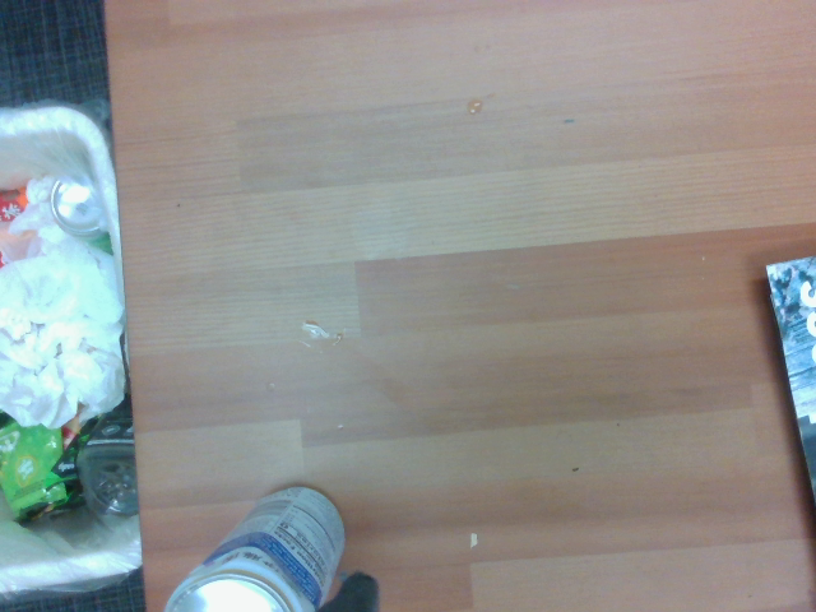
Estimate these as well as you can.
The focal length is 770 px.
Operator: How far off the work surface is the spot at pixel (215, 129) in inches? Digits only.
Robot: 0.0
